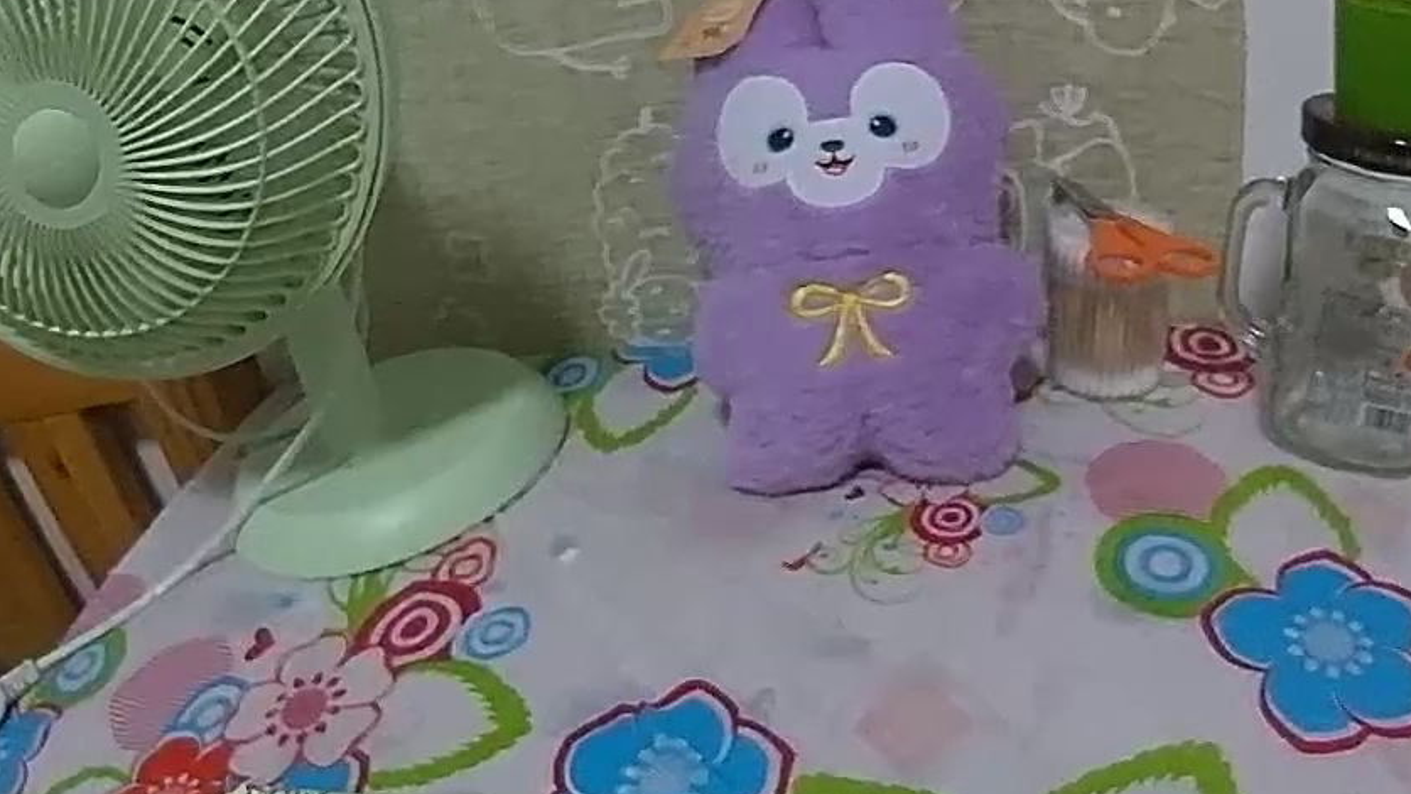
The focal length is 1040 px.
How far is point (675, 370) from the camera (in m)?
0.508
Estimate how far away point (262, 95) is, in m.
0.267
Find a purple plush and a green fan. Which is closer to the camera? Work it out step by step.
Purple plush: at (868, 311), depth ≈ 37.3 cm
Green fan: at (127, 66), depth ≈ 24.5 cm
Comparison: 24.5 < 37.3
Closer to the camera: green fan
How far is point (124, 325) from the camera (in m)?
0.307
